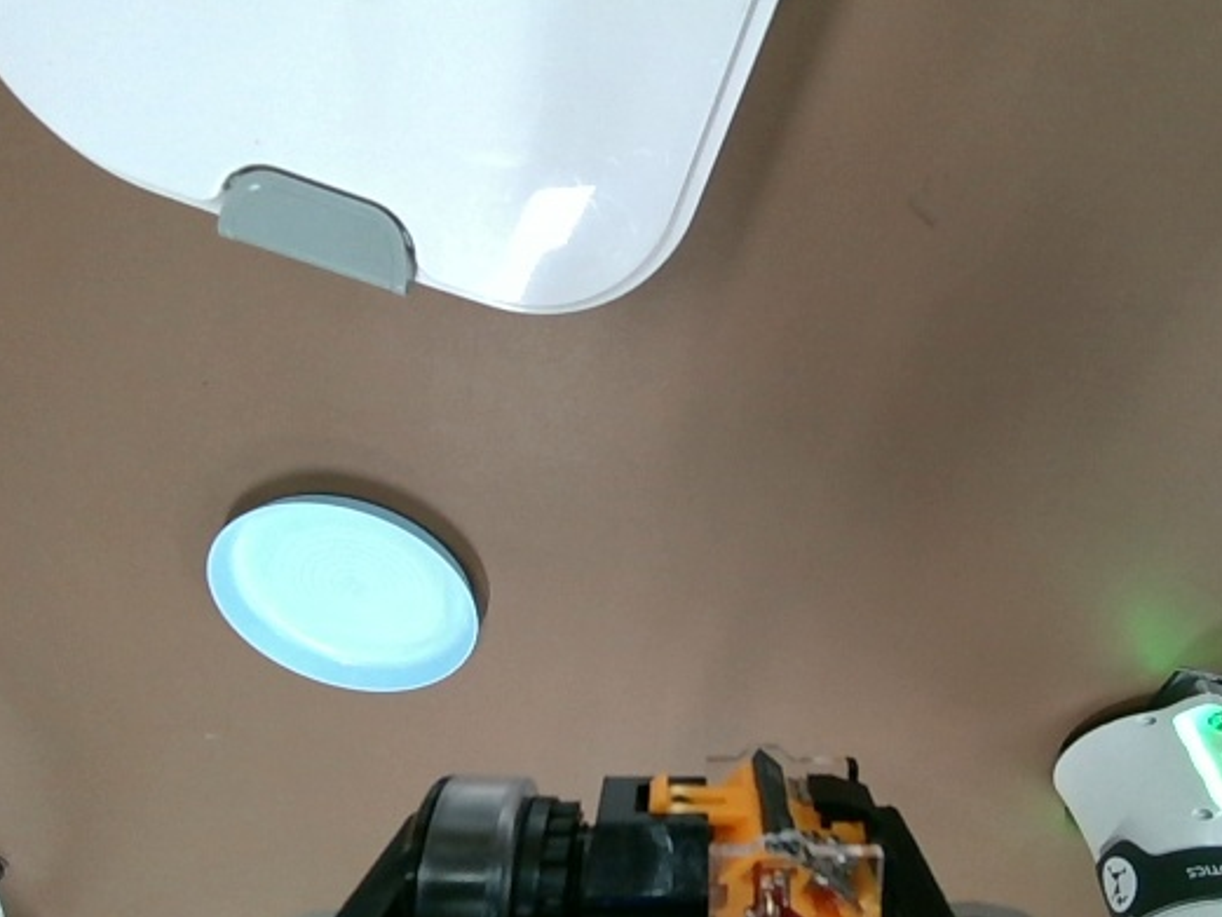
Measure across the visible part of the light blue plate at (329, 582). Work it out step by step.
Physical size ≈ 18.8 cm
Edge pixels: (211, 547), (478, 636)
Apparent size = √((478 - 211)² + (636 - 547)²) = 281 px
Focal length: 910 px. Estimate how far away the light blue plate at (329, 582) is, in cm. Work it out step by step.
Distance from the camera = focal length · physical size / apparent size = 910 · 18.8 / 281 = 60.9 cm
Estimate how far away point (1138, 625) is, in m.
0.64
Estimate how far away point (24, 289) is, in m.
0.50
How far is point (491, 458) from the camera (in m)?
0.56
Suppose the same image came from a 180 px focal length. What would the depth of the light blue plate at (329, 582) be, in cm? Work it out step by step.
Distance from the camera = focal length · physical size / apparent size = 180 · 18.8 / 281 = 12.0 cm
